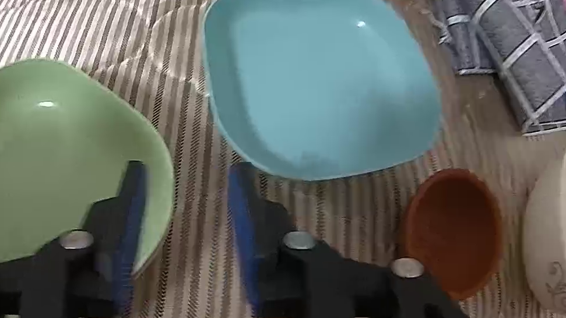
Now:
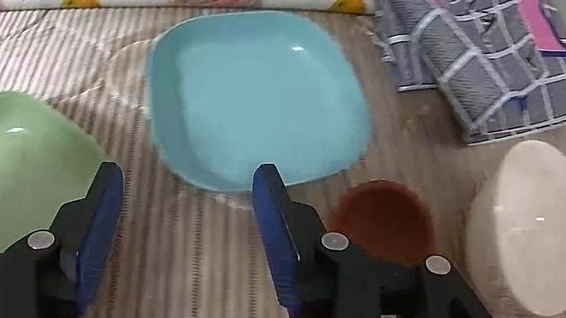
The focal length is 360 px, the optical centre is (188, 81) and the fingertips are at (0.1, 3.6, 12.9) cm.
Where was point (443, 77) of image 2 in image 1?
[506, 63]
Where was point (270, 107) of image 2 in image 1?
[333, 84]
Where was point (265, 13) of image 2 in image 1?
out of view
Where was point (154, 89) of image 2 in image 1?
[206, 59]
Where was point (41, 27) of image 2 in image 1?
out of view
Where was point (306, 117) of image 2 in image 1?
[371, 97]
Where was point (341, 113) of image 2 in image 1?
[406, 95]
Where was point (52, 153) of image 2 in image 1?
[88, 130]
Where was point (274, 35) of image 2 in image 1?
[334, 7]
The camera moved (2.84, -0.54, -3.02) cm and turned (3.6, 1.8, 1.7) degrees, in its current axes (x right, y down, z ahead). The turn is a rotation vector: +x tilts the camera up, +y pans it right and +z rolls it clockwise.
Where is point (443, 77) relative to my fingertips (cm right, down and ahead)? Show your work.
In image 1: (506, 63)
Lens distortion: too large to triangulate
Depth ~ 21.4 cm
Right of the camera ~ 18.6 cm
Down from the camera ~ -0.3 cm
From the fingertips = (right, down, depth) - fingertips = (18.6, -0.3, 21.4) - (0.1, 3.6, 12.9) = (18.5, -3.9, 8.5) cm
If I closed now, would that point be between the fingertips? no
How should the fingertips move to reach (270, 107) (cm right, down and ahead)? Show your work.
In image 1: (333, 84)
Lens distortion: too large to triangulate
Depth ~ 24.8 cm
Right of the camera ~ 5.8 cm
Down from the camera ~ 1.8 cm
From the fingertips = (right, down, depth) - fingertips = (5.8, 1.8, 24.8) - (0.1, 3.6, 12.9) = (5.7, -1.8, 11.9) cm
If I closed now, would that point be between the fingertips? no
